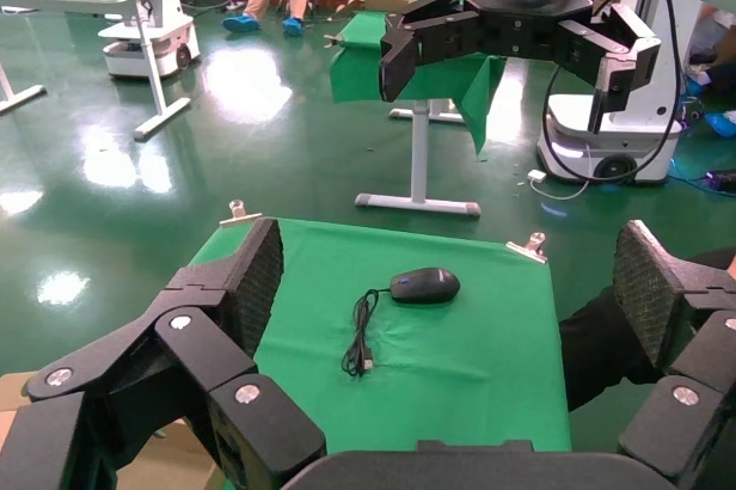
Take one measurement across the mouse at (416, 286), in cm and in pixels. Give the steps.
True size ≈ 10.6 cm
Edges: (390, 286), (459, 286)
Size in the image = 459 - 390 = 69 px
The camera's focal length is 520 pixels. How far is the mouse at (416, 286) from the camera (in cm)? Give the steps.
Depth = focal length × true size / size in the image = 520 × 10.6 / 69 = 79.9 cm
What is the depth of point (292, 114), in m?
3.29
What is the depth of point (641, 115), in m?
2.40
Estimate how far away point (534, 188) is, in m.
2.60
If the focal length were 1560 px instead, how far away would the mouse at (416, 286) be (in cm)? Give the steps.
Depth = focal length × true size / size in the image = 1560 × 10.6 / 69 = 239.7 cm
